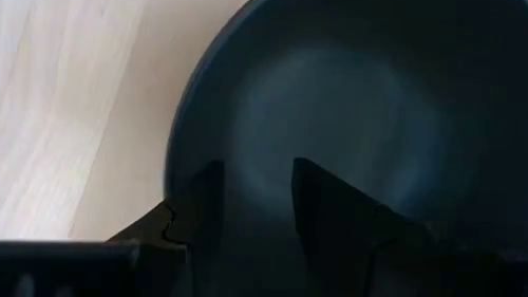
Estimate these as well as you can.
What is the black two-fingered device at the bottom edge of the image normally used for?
It is normally used for grasping and holding objects.

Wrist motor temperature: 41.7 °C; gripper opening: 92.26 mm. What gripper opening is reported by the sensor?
92.26 mm

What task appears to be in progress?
Possibly reaching toward or into a dark bowl

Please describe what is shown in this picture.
A dark, rounded, bowl-like object rests on a light wood-grained surface, with the black fingers of a gripper visible in the foreground.

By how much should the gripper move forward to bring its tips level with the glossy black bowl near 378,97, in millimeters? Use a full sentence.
The approach-axis offset between the TCP and the glossy black bowl near 378,97 is 51 mm.

